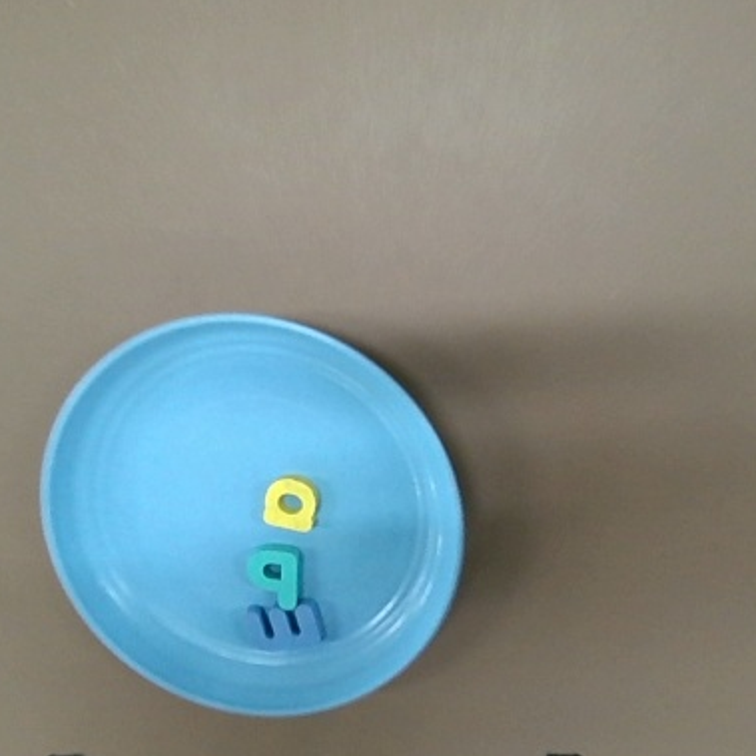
Input: narrower than 10 cm, the blue plate?
A. No
B. Yes
Output: A
